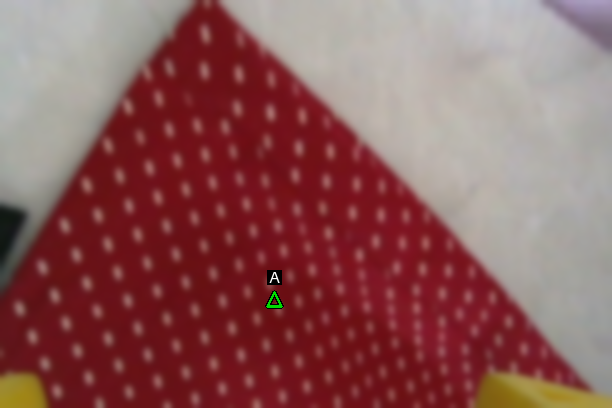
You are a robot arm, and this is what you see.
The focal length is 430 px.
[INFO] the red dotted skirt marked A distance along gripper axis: 9.7 centimeters
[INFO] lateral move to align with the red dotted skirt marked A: Right 0.8 centimeters
